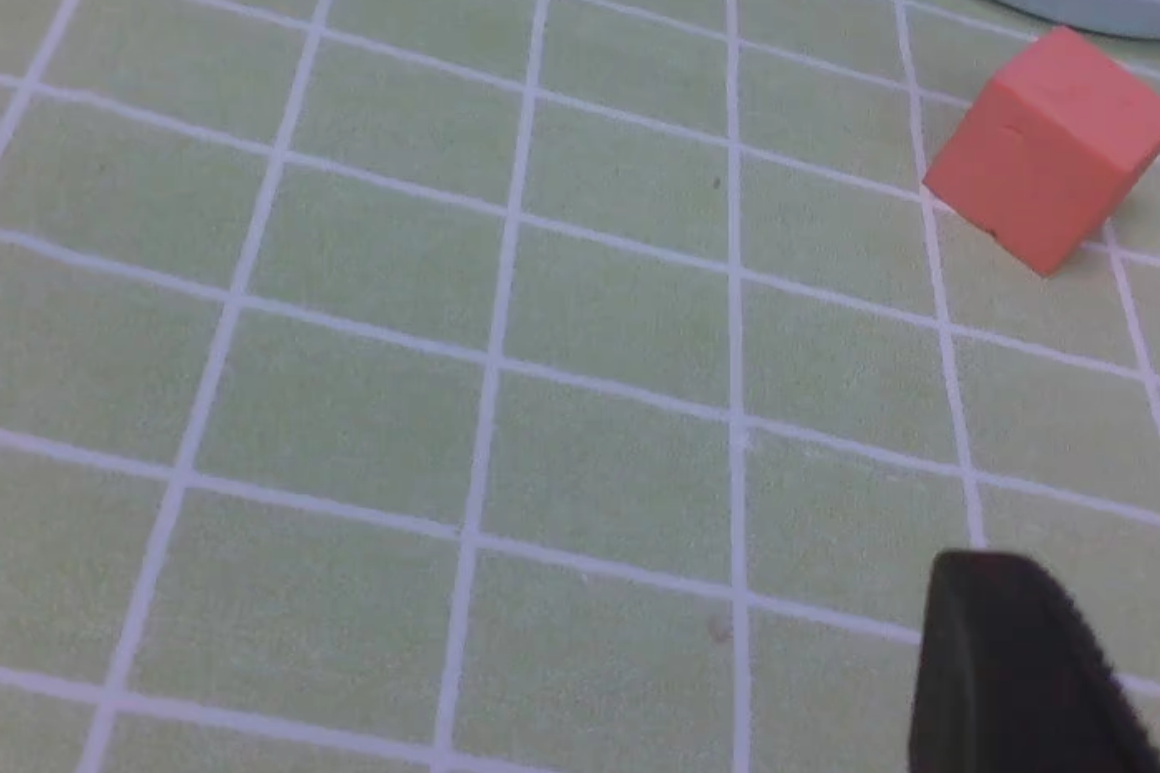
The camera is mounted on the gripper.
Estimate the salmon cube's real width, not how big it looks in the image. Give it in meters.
0.039
